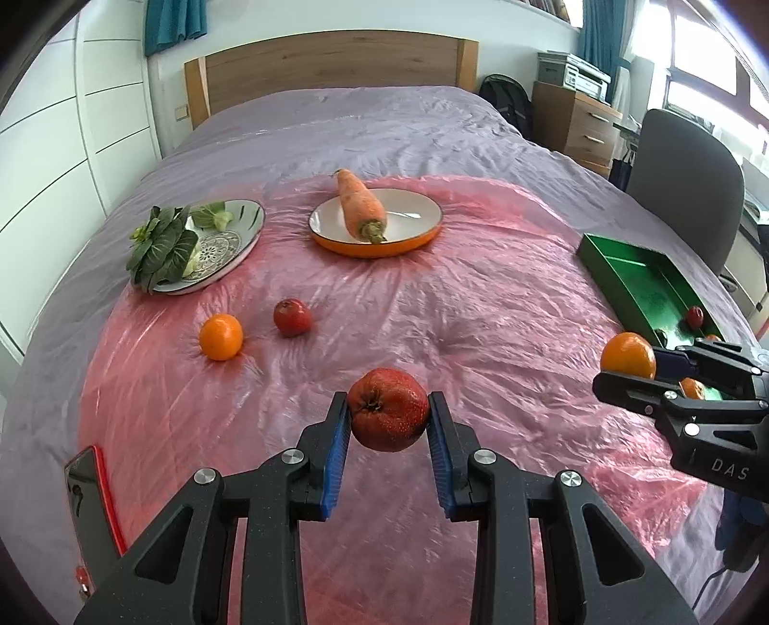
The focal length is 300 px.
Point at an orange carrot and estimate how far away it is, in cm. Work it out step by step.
Pixel: (361, 202)
Endpoints: (342, 210), (380, 201)
Apparent size = sqrt((380 - 342)^2 + (210 - 201)^2) = 39 px
True size ≈ 4.5 cm
Distance = focal length * true size / apparent size = 300 * 4.5 / 39 = 34.6 cm
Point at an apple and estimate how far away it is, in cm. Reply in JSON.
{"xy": [388, 409], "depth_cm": 10.1}
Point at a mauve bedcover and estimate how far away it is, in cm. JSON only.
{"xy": [337, 125], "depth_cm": 76.7}
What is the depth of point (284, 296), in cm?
27.2
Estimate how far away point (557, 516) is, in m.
0.056
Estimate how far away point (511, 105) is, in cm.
118.0
